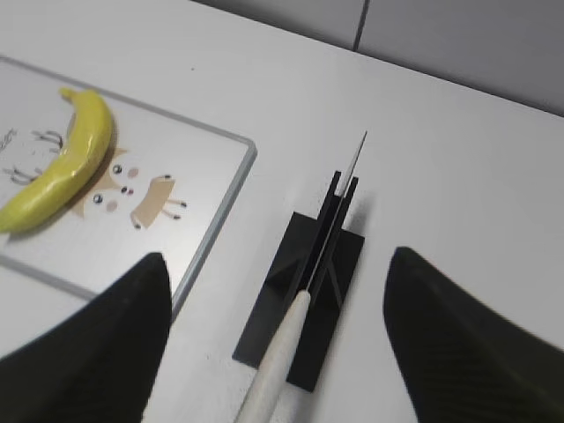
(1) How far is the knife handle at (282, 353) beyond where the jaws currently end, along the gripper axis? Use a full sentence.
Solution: The forward distance from the fingertips along the gripper's axis to the knife handle at (282, 353) is 0.099 metres.
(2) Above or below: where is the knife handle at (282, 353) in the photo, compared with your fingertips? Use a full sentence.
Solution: In the photo, the knife handle at (282, 353) is below the fingertips.
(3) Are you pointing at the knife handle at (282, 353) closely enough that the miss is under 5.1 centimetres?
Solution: nope
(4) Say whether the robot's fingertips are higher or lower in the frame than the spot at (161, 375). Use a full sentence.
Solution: In the frame, the robot's fingertips appear higher than the spot at (161, 375).
